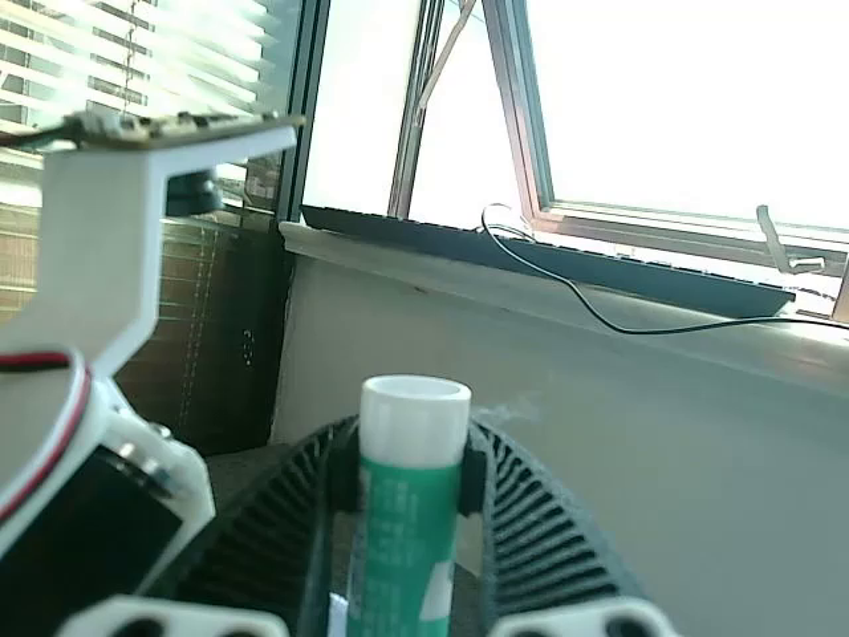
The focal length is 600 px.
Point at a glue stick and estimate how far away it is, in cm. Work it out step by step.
Location: (403, 559)
Edge pixels: (362, 504), (457, 511)
Apparent size = sqrt((457 - 362)**2 + (511 - 504)**2) = 95 px
True size ~ 1.9 cm
Distance = focal length * true size / apparent size = 600 * 1.9 / 95 = 12.0 cm
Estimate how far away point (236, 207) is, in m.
0.68
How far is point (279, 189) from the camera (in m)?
0.69
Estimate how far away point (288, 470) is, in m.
0.11
